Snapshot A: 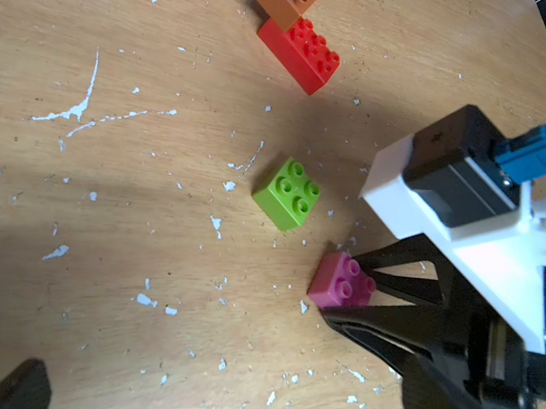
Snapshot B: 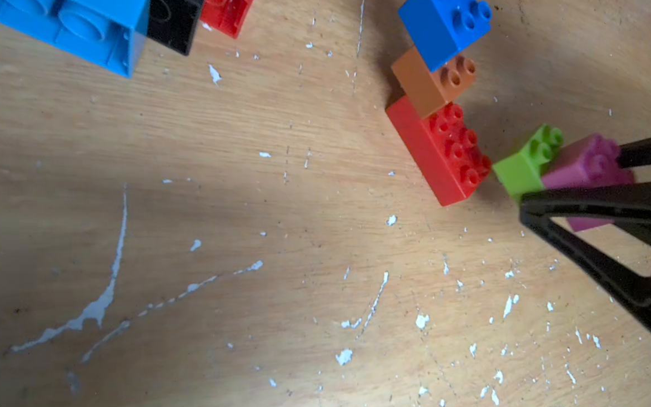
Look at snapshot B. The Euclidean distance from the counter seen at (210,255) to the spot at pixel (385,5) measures 17.9 centimeters.
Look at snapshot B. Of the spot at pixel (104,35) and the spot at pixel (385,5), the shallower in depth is the spot at pixel (104,35).
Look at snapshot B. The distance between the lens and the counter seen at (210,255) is 15.4 centimeters.
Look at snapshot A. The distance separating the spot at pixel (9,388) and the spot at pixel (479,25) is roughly 65.2 centimeters.
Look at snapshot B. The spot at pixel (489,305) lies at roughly 22.5 centimeters from the camera.
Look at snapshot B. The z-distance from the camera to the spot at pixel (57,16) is 14.0 centimeters.
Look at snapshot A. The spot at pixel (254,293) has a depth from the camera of 22.6 centimeters.
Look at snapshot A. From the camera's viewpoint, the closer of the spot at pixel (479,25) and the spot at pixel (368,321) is the spot at pixel (368,321).
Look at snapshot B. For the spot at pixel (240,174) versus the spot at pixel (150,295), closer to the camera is the spot at pixel (150,295).
